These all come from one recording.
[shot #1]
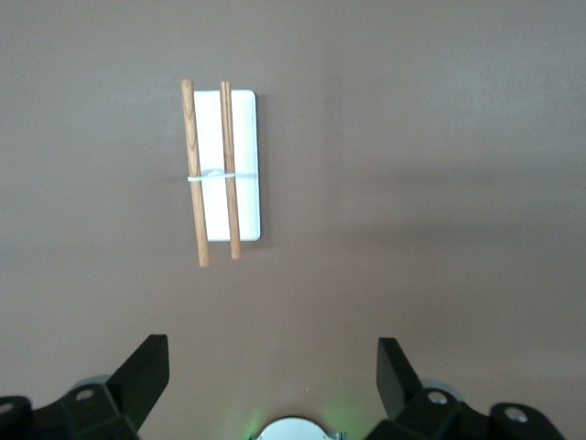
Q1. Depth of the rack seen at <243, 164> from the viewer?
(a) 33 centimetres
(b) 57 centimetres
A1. b

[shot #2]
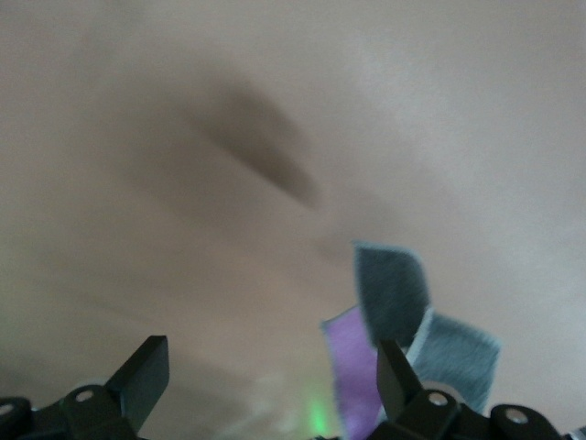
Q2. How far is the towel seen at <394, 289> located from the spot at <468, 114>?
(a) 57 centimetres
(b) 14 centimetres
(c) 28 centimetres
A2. c

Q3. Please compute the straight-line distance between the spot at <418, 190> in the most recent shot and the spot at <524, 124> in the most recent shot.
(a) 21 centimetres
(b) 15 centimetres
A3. b

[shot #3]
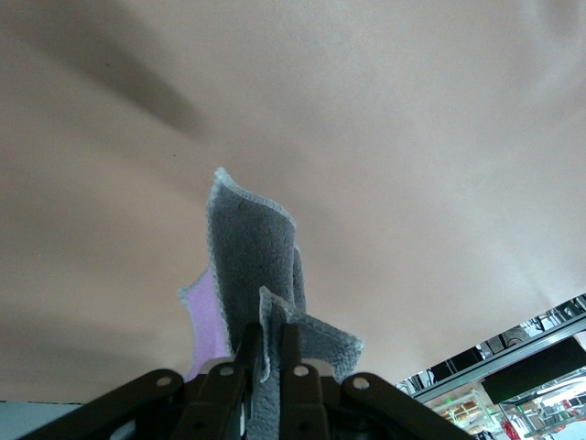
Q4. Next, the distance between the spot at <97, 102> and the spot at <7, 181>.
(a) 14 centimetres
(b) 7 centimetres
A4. a

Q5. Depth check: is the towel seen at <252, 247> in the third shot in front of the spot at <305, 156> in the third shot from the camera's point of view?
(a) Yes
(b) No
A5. a

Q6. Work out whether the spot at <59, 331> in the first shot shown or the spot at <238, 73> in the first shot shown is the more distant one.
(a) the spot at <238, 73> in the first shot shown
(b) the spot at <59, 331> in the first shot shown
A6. b

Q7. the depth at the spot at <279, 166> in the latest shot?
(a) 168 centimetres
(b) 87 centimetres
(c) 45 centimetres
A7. c

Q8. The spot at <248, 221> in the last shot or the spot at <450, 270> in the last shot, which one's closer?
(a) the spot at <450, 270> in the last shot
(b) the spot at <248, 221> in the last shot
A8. b

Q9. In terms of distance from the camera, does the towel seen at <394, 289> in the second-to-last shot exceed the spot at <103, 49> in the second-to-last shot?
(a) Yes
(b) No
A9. b

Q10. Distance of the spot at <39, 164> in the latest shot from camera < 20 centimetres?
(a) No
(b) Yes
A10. a

